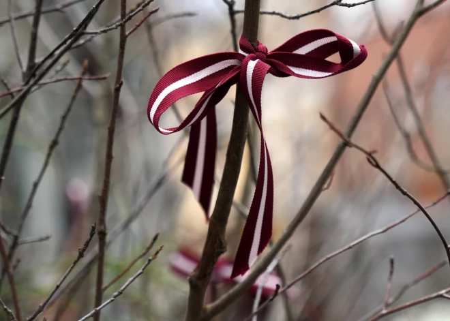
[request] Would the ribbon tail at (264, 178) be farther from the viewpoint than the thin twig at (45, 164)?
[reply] no
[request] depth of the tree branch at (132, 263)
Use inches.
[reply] 19.0 in
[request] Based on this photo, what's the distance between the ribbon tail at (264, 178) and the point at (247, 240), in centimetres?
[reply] 4.9 cm
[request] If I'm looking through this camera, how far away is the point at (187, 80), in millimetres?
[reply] 418 mm
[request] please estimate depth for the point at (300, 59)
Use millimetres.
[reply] 418 mm
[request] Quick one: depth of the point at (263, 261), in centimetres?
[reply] 48.8 cm
